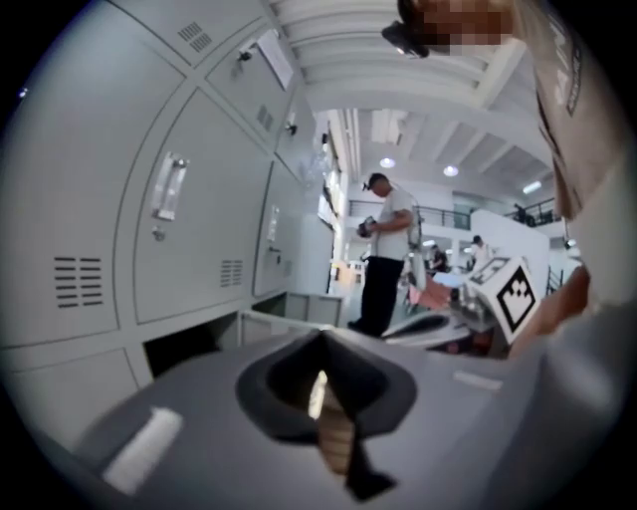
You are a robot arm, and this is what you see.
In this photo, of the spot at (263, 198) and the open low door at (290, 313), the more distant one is the open low door at (290, 313).
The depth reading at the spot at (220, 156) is 24.0 centimeters.
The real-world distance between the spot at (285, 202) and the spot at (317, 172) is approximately 63.2 centimeters.
